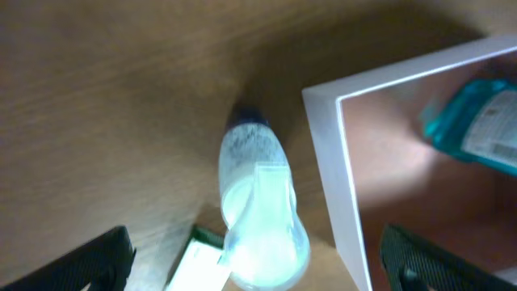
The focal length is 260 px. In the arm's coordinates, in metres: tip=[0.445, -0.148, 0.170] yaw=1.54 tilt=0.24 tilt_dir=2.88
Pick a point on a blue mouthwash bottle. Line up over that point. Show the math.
Blue mouthwash bottle: pixel (471, 132)
Where the gripper would land: (249, 140)
Gap right in the image ≈ 0.192 m
Gap up in the image ≈ 0.017 m
Image right, in the arm's axes = (cos(yaw), sin(yaw)) = (cos(1.54), sin(1.54)) = (0.031, 1.000)
Image up, in the arm's axes = (-sin(yaw), cos(yaw)) = (-1.000, 0.031)
Move = gap right · image right + gap up · image up = 0.192 · (0.031, 1.000) + 0.017 · (-1.000, 0.031) = (-0.011, 0.193) m
Target = tip + move = (0.445, -0.148) + (-0.011, 0.193) = (0.434, 0.045) m
Distance to move = √((-0.011)² + 0.193²) = 0.193 m
Lined up before moving (within 0.02 m)? 0.193 ≥ 0.02, so no
